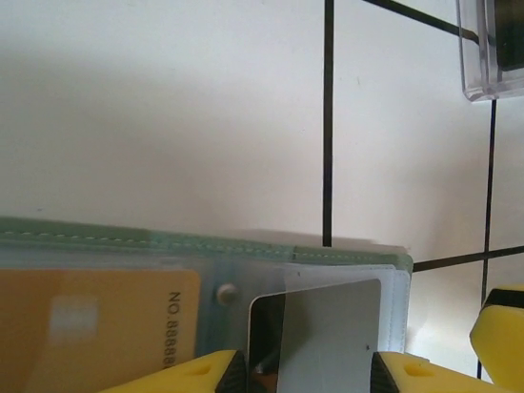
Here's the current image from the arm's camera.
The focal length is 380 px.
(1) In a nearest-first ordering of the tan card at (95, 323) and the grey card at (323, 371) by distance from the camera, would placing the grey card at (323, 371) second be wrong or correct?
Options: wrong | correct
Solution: correct
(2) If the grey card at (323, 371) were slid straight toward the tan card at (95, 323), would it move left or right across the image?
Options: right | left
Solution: left
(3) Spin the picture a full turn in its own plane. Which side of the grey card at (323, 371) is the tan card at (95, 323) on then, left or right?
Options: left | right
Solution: left
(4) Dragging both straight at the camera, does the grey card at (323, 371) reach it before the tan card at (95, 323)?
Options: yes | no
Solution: no
